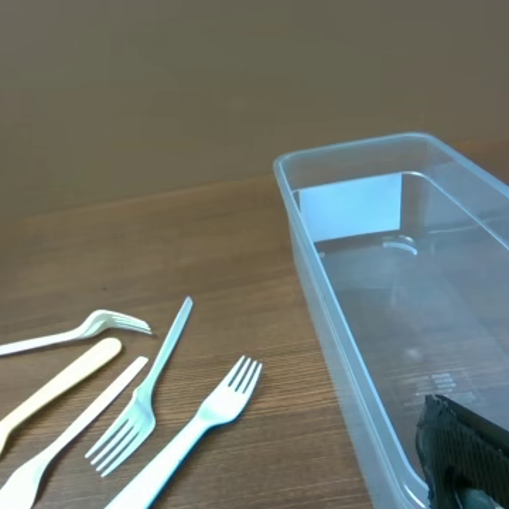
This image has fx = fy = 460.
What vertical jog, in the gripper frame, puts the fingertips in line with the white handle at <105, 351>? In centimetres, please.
Move the gripper 15.8 centimetres down.

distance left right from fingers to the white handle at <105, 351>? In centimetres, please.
It's 7.7 centimetres to the left.

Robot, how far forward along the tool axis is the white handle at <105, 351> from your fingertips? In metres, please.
Still 0.225 metres.

